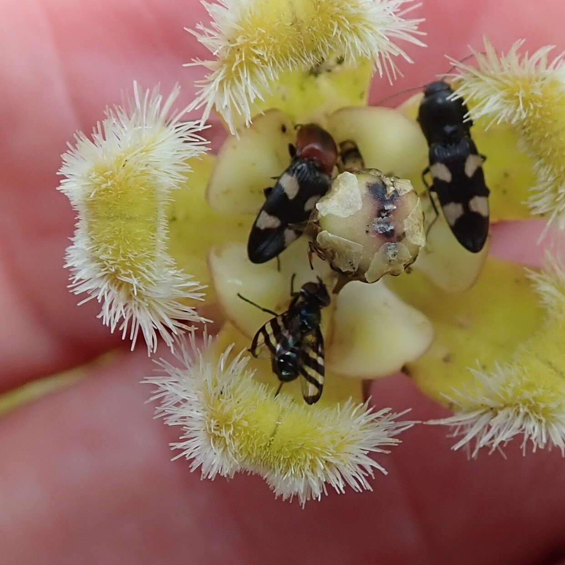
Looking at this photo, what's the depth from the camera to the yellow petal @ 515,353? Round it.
5 cm
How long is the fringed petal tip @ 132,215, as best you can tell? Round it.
1 cm
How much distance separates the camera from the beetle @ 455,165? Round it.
5 cm
